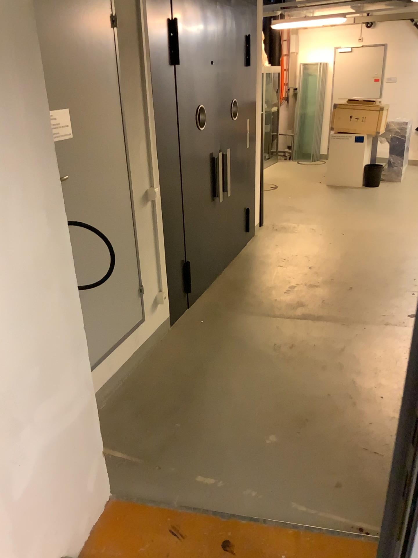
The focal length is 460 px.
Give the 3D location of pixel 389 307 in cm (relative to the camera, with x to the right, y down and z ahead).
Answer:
(155, 29, 395)

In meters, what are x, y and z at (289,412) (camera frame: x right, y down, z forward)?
(0.48, 0.82, 2.75)

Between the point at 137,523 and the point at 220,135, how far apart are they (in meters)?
3.48

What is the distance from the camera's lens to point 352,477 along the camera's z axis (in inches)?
89.8

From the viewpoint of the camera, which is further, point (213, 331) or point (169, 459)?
point (213, 331)

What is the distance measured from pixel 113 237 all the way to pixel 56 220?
1.23 meters

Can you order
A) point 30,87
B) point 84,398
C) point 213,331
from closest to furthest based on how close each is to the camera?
point 30,87
point 84,398
point 213,331

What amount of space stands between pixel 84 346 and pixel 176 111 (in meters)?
2.23

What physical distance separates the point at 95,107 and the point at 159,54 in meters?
0.86

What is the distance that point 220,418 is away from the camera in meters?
2.72

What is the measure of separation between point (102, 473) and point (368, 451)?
1400 mm

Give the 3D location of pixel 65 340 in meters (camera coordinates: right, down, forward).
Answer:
(-0.49, 0.23, 1.60)

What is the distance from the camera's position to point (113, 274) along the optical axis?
2.76 meters

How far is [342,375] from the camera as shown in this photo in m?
3.06

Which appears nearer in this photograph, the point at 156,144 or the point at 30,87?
the point at 30,87

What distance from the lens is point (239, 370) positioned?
3168mm

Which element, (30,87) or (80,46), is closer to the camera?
(30,87)

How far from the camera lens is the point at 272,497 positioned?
2178 mm

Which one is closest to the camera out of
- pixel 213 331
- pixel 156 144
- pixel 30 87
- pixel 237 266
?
pixel 30 87

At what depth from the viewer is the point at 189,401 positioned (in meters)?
2.88

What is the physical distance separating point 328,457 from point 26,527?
1541mm

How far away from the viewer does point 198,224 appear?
406cm

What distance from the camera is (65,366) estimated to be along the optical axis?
63.3 inches
